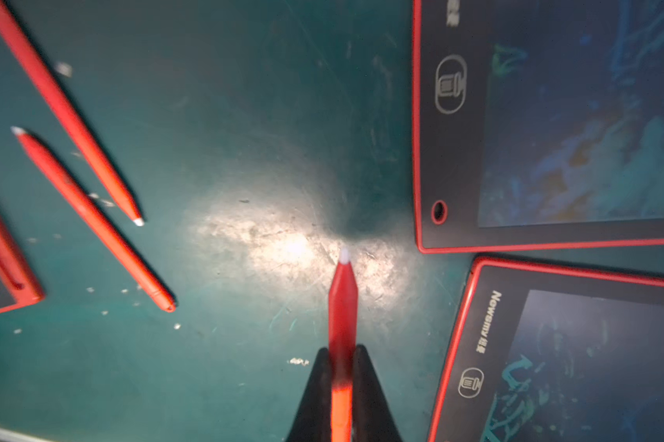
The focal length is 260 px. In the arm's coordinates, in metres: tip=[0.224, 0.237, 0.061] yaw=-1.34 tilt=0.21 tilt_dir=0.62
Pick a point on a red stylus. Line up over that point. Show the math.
Red stylus: pixel (344, 293)
Where the gripper would land: (338, 365)
Error right in the image ≈ 0.003 m
Error up in the image ≈ 0.028 m
Image right, in the arm's axes = (cos(yaw), sin(yaw)) = (cos(-1.34), sin(-1.34)) = (0.229, -0.973)
Image up, in the arm's axes = (-sin(yaw), cos(yaw)) = (0.973, 0.229)
Move = error right × image right + error up × image up = 0.003 × (0.229, -0.973) + 0.028 × (0.973, 0.229) = (0.028, 0.003) m
Target = tip + move = (0.224, 0.237) + (0.028, 0.003) = (0.252, 0.240) m
Length of the move = √(0.028² + 0.003²) = 0.028 m
Already lined up (within 0.02 m)? 0.028 ≥ 0.02, so no
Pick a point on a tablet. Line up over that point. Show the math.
Tablet: pixel (576, 379)
Where the gripper would land: (338, 365)
Error right in the image ≈ 0.133 m
Error up in the image ≈ -0.050 m
Image right, in the arm's axes = (cos(yaw), sin(yaw)) = (cos(-1.34), sin(-1.34)) = (0.229, -0.973)
Image up, in the arm's axes = (-sin(yaw), cos(yaw)) = (0.973, 0.229)
Move = error right × image right + error up × image up = 0.133 × (0.229, -0.973) + (-0.050) × (0.973, 0.229) = (-0.018, -0.141) m
Target = tip + move = (0.224, 0.237) + (-0.018, -0.141) = (0.206, 0.096) m
Length of the move = √((-0.018)² + (-0.141)²) = 0.142 m
Already lined up (within 0.02 m)? 0.142 ≥ 0.02, so no
